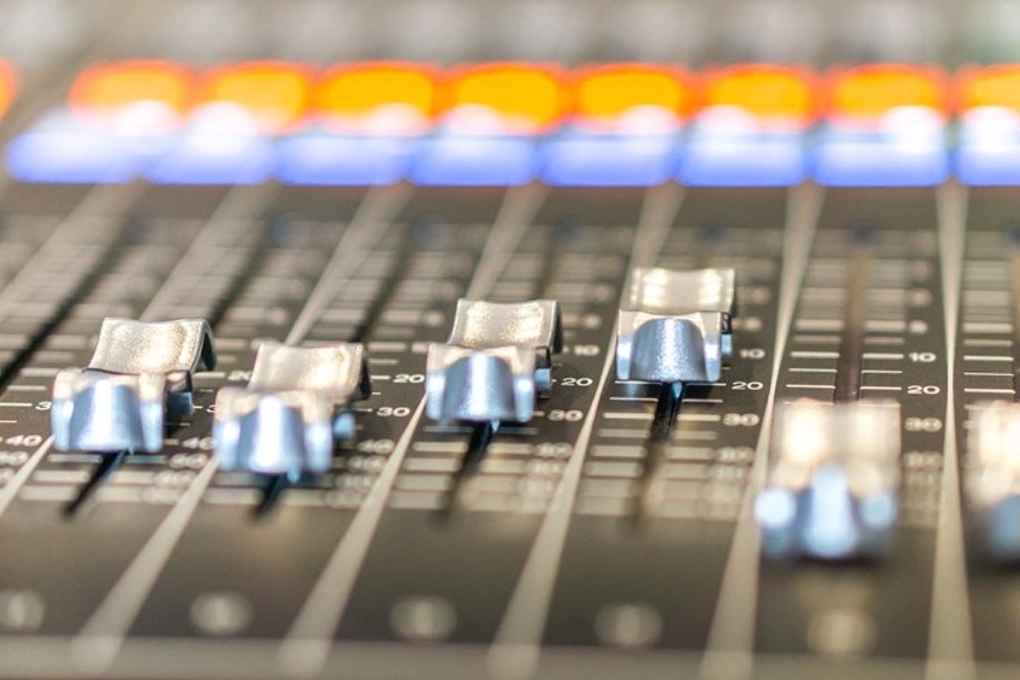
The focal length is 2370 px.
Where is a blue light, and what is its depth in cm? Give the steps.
Location: (343, 159)
Opposite edges: (278, 160), (412, 155)
Span in the image = √((412 − 278)² + (160 − 155)²) = 134 px
Real span ≈ 2.1 cm
Distance from the camera = focal length × real span ÷ span in the image = 2370 × 2.1 ÷ 134 = 37.1 cm
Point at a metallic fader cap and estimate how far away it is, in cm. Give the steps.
Location: (131, 386)
Opposite edges: (54, 444), (207, 326)
Span in the image = √((207 − 54)² + (444 − 326)²) = 193 px
Real span ≈ 2.3 cm
Distance from the camera = focal length × real span ÷ span in the image = 2370 × 2.3 ÷ 193 = 28.2 cm
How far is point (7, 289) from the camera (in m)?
0.33
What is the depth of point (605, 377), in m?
0.29
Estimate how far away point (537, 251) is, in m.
0.33
